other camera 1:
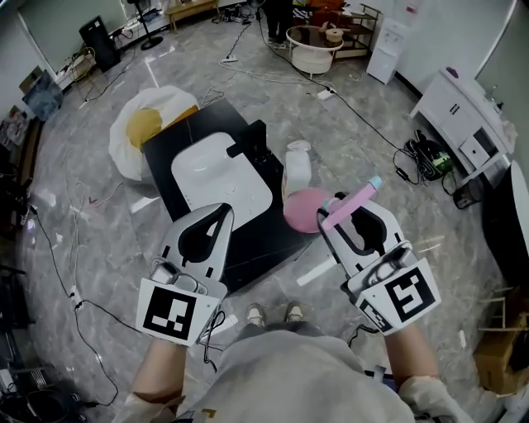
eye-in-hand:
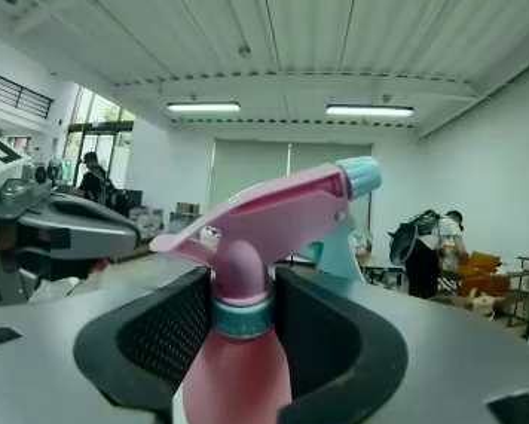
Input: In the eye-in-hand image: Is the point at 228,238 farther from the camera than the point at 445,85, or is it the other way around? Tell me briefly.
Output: The more distant is the point at 445,85.
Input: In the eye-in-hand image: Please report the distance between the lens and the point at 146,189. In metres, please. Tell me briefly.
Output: The point at 146,189 sits about 4.87 meters away.
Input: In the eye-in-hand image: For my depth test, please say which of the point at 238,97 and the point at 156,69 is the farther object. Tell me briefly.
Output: That would be the point at 238,97.
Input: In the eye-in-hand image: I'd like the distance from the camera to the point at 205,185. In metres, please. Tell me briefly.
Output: About 4.65 meters.
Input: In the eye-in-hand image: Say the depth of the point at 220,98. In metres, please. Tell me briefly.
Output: It's 3.30 meters away.
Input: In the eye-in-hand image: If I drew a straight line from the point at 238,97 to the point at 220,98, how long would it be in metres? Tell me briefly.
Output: Close to 0.31 meters.
